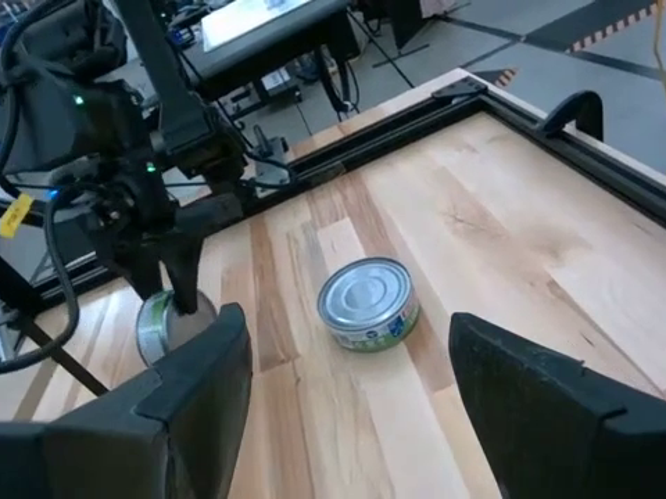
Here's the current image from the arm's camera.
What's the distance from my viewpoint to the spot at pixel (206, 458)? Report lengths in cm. 7.3 centimetres
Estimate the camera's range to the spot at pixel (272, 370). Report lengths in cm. 40.8 centimetres
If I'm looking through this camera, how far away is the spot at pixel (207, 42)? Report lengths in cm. 100.1 centimetres
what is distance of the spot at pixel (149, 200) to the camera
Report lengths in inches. 14.2 inches
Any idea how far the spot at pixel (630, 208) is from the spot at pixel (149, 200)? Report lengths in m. 0.408 metres
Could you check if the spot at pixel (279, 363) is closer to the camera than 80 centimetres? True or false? true
